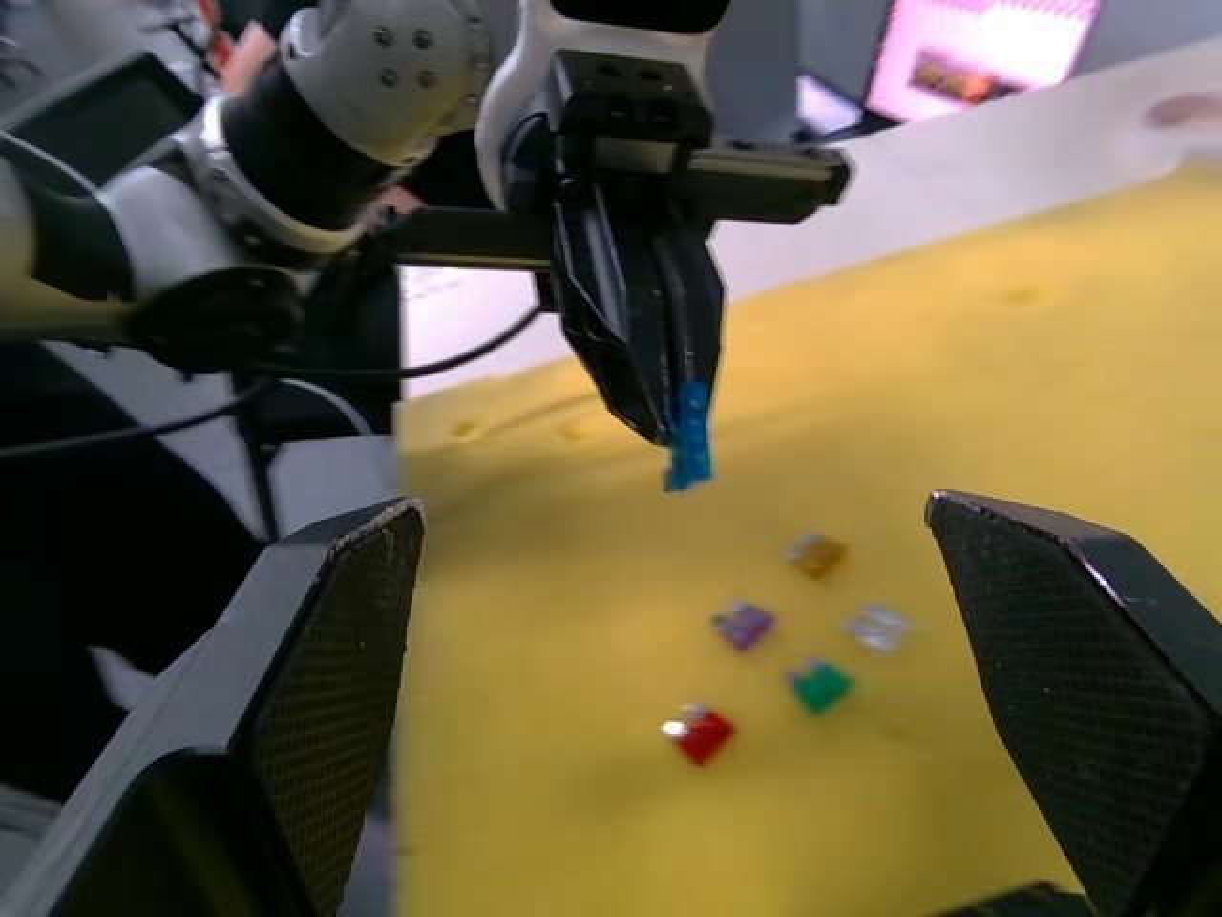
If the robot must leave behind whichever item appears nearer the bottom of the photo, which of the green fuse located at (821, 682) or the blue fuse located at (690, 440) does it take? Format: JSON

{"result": "the blue fuse"}

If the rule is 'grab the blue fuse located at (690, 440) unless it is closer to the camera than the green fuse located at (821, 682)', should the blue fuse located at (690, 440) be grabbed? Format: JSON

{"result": "no"}

